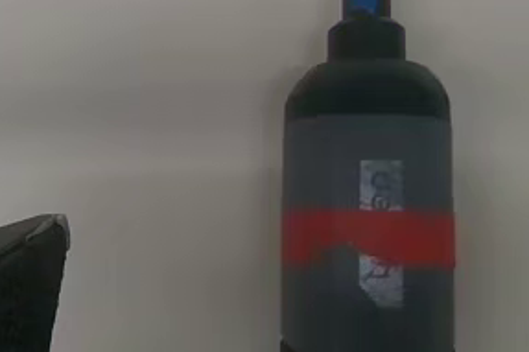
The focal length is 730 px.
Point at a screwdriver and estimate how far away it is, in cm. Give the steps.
Pixel: (369, 332)
Endpoints: (281, 279), (454, 279)
Size in pixels = 454 − 281 = 173 px
Actual size ≈ 3.2 cm
Depth = focal length × actual size / size in pixels = 730 × 3.2 / 173 = 13.5 cm
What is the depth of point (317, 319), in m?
0.130
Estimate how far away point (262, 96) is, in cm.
15.9
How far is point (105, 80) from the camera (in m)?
0.160
